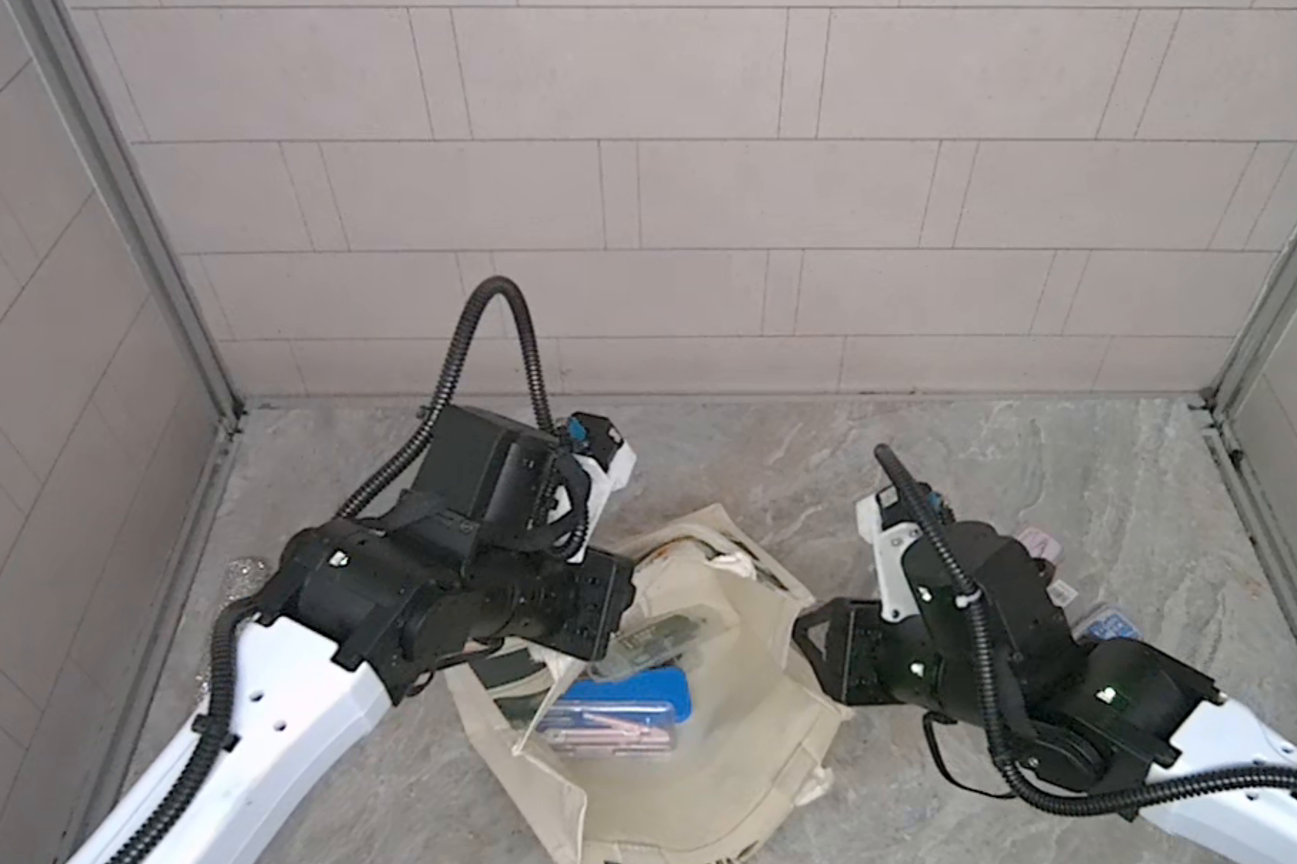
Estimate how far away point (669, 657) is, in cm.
94.6
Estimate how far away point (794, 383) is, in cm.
123.5
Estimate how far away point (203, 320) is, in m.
1.141
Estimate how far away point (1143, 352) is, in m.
1.204
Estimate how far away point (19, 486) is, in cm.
89.3
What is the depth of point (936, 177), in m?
1.042
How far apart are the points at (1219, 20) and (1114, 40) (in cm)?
8.7
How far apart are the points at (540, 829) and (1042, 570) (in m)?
0.416
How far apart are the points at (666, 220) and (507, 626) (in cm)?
60.1
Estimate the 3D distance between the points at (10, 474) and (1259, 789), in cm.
92.9
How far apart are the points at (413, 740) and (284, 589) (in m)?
0.490
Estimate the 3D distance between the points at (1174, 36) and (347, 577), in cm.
85.3
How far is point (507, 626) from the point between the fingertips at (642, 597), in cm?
15.3
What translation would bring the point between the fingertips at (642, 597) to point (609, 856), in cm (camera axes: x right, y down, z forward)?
-2.4, 18.6, 1.9
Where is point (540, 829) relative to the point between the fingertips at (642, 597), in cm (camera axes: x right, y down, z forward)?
-7.5, 17.2, 3.5
